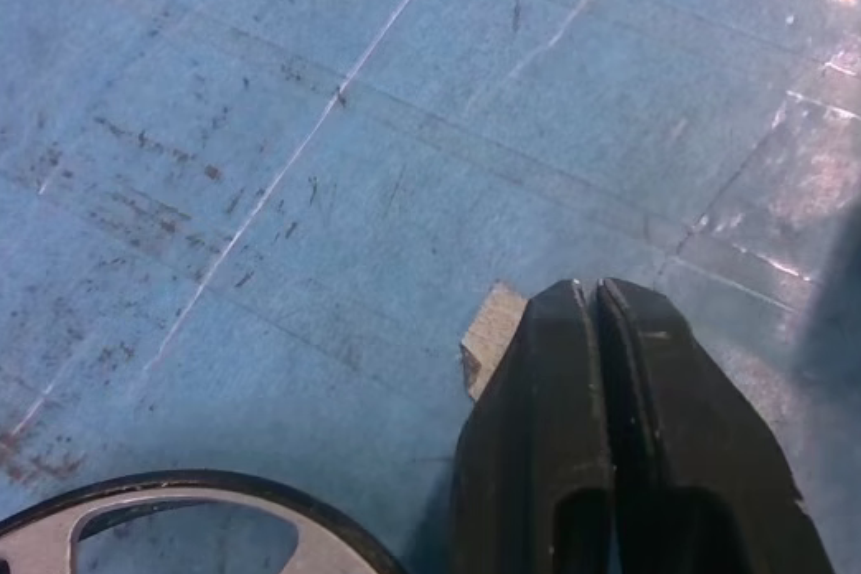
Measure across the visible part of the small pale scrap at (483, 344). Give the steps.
True size ≈ 1.6 cm
Edges: (465, 380), (512, 291)
Apparent size = √((512 − 465)² + (380 − 291)²) = 101 px
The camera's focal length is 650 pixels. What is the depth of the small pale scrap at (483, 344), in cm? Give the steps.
Depth = focal length × true size ÷ apparent size = 650 × 1.6 ÷ 101 = 10.3 cm
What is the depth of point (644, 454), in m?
0.065
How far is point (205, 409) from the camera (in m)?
0.105
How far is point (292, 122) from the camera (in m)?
0.122
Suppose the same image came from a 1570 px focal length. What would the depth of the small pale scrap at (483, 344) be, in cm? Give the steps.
Depth = focal length × true size ÷ apparent size = 1570 × 1.6 ÷ 101 = 24.9 cm
